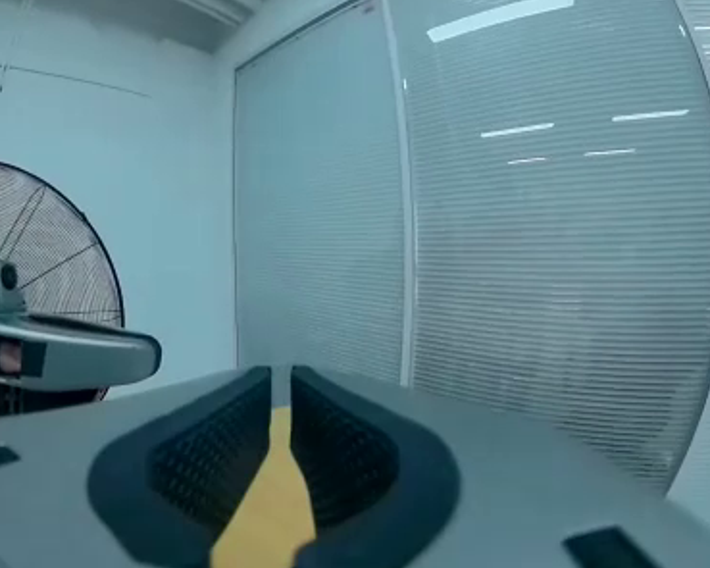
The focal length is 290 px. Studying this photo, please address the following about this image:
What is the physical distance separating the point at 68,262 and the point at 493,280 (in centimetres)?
128.7

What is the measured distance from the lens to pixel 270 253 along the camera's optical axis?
154.9 centimetres

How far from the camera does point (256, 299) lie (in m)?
1.652

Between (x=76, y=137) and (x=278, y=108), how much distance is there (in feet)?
3.840

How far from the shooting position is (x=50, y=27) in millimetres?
631

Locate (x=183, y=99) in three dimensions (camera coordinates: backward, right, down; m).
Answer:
(-1.436, -1.095, -1.208)

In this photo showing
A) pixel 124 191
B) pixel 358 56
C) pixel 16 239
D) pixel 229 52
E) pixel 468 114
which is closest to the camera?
pixel 16 239

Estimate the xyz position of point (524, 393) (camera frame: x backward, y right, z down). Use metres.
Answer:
(-1.022, 0.606, 0.398)

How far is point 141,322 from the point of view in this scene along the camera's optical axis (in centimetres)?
139.2

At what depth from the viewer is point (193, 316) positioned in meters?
1.663

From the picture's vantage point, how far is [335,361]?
4.651 ft

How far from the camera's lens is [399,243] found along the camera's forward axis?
3.862 ft

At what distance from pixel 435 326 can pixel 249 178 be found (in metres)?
1.277

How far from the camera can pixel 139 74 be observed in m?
1.159

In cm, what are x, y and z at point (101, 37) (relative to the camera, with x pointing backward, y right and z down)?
(-89.3, -145.2, -143.7)

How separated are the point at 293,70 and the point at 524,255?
55.44 inches

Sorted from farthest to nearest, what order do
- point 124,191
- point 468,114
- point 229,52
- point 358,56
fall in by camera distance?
point 229,52
point 124,191
point 358,56
point 468,114

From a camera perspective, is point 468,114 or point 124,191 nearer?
point 468,114

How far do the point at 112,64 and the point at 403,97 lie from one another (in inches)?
67.15

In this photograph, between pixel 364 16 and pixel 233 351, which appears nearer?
pixel 364 16

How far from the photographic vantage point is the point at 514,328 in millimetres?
1016
